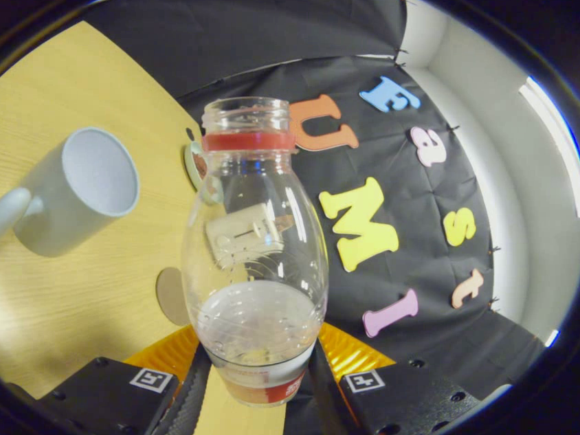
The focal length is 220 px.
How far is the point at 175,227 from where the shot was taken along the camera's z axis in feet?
1.353

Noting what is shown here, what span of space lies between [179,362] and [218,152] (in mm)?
109

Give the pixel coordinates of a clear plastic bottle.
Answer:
[253, 253]

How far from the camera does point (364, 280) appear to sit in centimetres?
83.1

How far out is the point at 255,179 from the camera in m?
0.077

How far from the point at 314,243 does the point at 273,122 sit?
55 mm

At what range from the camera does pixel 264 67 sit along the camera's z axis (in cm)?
94.8

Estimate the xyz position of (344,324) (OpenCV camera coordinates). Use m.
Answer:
(0.235, 0.485, 0.794)

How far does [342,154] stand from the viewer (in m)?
0.916

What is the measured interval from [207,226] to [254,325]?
0.048 m

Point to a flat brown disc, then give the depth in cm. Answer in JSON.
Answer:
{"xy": [169, 296], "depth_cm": 29.4}

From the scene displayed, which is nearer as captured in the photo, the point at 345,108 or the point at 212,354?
the point at 212,354

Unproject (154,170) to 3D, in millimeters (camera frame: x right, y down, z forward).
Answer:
(-291, -124, 419)

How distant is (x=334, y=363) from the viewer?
0.083 m

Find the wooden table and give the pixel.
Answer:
(40,308)

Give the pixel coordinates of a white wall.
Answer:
(514, 185)

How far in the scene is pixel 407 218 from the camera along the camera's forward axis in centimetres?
90.2

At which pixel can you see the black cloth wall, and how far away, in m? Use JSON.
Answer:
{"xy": [418, 253], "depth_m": 0.883}

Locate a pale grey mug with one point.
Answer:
(77,192)

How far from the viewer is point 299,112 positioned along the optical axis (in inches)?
36.77

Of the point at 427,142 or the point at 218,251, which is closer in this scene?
the point at 218,251

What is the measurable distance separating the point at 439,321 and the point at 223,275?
127.1 cm

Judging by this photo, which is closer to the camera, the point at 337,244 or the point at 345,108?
the point at 337,244
